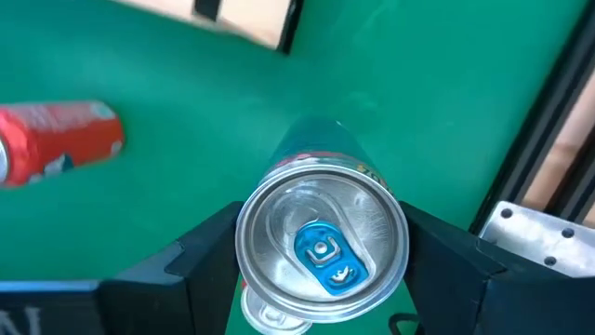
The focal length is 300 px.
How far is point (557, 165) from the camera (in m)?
0.259
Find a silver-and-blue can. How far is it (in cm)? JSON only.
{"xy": [323, 237], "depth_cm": 8.7}
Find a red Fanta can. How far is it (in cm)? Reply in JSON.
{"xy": [59, 136], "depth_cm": 25.0}
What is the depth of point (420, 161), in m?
0.293
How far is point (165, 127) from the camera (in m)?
0.328
